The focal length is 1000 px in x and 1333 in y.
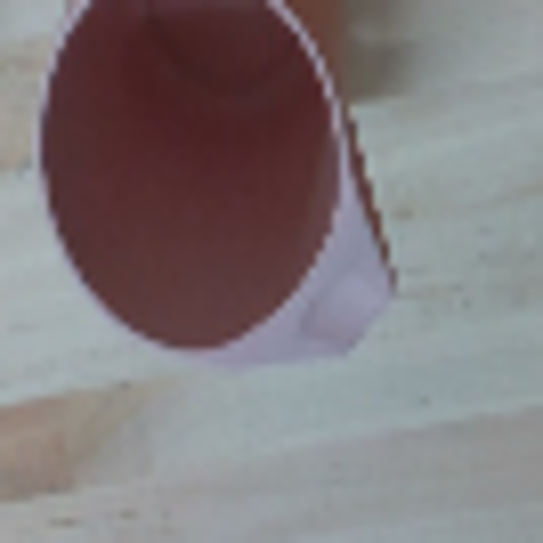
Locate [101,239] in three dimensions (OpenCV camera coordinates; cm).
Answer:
(-4.5, -0.7, 27.2)

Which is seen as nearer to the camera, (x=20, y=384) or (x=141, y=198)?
(x=141, y=198)

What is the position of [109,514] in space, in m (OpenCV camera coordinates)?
(-0.068, 0.077, 0.435)

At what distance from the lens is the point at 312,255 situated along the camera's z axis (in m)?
0.27

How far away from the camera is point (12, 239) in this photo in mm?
389

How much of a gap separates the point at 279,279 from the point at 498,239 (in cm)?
13.2

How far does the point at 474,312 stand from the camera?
38.9cm

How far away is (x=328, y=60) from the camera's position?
0.793 feet

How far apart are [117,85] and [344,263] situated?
0.10 m

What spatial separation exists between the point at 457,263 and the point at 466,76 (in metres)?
0.06

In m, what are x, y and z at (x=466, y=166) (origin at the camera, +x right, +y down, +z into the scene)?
(0.072, -0.029, 0.367)

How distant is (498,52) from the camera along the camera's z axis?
350 mm

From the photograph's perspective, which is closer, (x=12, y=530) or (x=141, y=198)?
(x=141, y=198)

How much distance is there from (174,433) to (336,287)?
0.17 m

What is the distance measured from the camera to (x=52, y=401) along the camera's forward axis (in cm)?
41.5

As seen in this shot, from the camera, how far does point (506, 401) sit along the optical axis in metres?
0.40

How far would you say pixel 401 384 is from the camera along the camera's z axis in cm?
40.3

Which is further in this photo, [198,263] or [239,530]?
[239,530]

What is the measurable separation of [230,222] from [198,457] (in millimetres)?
136

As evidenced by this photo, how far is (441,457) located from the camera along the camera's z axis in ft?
1.36

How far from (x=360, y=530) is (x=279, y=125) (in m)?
0.15
